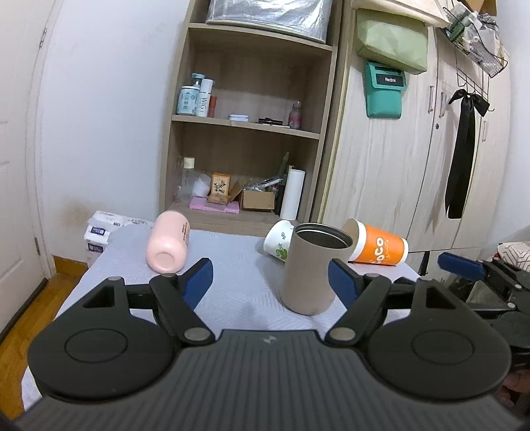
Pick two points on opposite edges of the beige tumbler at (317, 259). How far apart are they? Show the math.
Physical size ≈ 11.8 cm
Opposite edges: (304, 314), (326, 225)
Apparent size = √((326 − 304)² + (314 − 225)²) = 92 px
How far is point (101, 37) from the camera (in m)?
0.761
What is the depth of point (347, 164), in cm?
71.5
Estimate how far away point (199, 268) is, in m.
0.126
